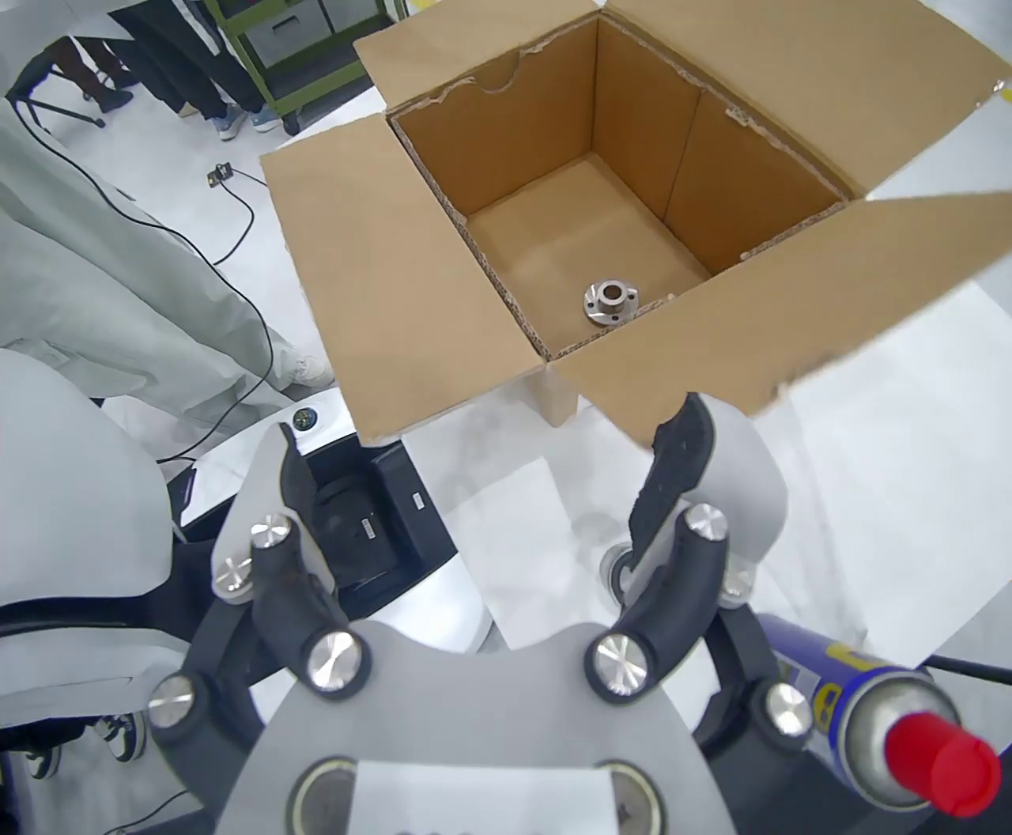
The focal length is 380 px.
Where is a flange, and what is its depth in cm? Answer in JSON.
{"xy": [608, 302], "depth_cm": 37.6}
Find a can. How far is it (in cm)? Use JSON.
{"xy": [871, 712], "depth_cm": 14.9}
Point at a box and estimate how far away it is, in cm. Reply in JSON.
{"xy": [411, 261], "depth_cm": 26.6}
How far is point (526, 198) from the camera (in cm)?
46.4
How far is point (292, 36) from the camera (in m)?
1.439
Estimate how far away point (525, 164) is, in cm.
44.4
